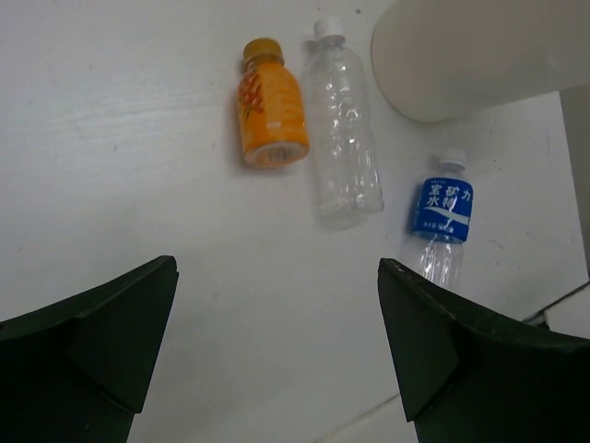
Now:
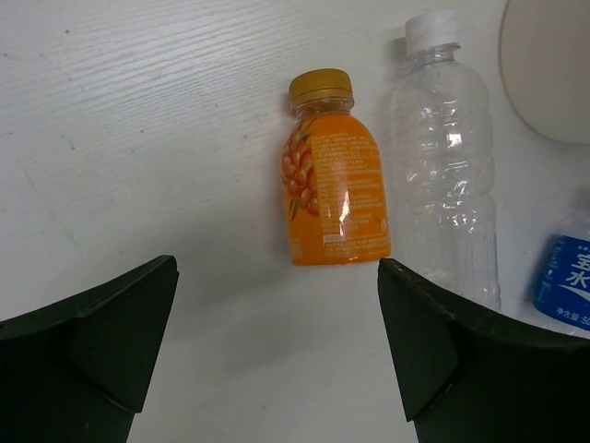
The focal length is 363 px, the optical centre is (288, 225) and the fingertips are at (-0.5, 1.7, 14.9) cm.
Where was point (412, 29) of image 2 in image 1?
[317, 27]
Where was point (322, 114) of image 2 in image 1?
[265, 62]
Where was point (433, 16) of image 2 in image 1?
[328, 19]
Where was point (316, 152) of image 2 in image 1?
[262, 77]
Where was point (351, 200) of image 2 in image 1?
[284, 104]
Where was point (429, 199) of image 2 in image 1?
[331, 126]
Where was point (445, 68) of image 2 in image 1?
[337, 49]
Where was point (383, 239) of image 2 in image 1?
[304, 132]
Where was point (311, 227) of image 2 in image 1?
[259, 120]
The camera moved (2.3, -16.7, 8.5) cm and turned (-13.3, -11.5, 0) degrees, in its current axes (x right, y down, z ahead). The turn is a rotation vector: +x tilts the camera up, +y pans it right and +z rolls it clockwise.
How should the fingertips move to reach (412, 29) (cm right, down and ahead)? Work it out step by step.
Match in image 1: (317, 27)
Lens distortion: small
With the camera's turn undone = (317, 27) rotated by (13.3, 11.5, 0) degrees = (406, -113)
Parallax in y = -113 - 29 = -142 px
Pixels from centre = -113 - 225 = -338 px
Depth = (focal length * move down - pixels from centre * move ahead) / parallax = (363 * (-16.7) - (-338) * 8.5) / (-142) = (-6062.1 - (-2873)) / (-142) = -3189.1 / (-142) = 22.5 cm
Right of the camera: about 7.8 cm
Down from the camera: about -12.3 cm
Offset = (right, down, depth) - fingertips = (7.8, -12.3, 22.5) - (-0.5, 1.7, 14.9) = (8.3, -14.0, 7.6) cm
Between the fingers? no
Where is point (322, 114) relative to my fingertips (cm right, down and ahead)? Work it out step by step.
Match in image 1: (265, 62)
Lens distortion: small
With the camera's turn undone = (265, 62) rotated by (13.3, 11.5, 0) degrees = (341, -55)
Parallax in y = -55 - 114 = -169 px
Pixels from centre = -55 - 225 = -280 px
Depth = (focal length * move down - pixels from centre * move ahead) / parallax = (363 * (-16.7) - (-280) * 8.5) / (-169) = (-6062.1 - (-2380)) / (-169) = -3682.1 / (-169) = 21.8 cm
Right of the camera = (x - centre x) * depth / focal length = (322 - 288) * 21.8 / 363 = 2.0 cm
Down from the camera = (y - centre y) * depth / focal length = (114 - 225) * 21.8 / 363 = -6.7 cm
Offset = (right, down, depth) - fingertips = (2.0, -6.7, 21.8) - (-0.5, 1.7, 14.9) = (2.5, -8.4, 6.9) cm
Between the fingers? no
